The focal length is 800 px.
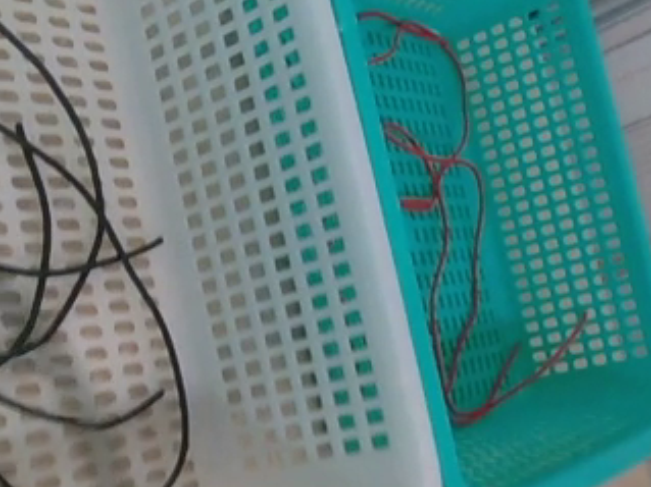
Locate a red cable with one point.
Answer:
(454, 241)

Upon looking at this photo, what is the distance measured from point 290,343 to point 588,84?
31.3cm

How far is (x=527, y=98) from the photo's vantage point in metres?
0.57

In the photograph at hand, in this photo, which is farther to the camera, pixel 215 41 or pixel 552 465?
pixel 552 465

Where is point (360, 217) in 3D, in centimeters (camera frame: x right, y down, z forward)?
(1.5, -1.1, 33.1)

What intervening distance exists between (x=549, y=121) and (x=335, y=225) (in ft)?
0.91

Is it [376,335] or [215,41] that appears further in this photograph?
[215,41]

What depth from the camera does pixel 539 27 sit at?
1.852 feet

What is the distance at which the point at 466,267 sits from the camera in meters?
0.55

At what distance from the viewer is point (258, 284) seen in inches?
14.18

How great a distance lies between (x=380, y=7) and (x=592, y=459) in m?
0.32

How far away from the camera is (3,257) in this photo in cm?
32.5

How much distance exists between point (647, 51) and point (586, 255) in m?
0.28

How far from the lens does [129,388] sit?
34.7cm

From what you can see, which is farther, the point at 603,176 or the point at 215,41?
the point at 603,176

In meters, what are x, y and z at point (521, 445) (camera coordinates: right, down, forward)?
(0.111, 0.115, 0.440)

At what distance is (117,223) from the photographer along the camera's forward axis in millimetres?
366

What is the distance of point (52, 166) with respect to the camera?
1.154 feet
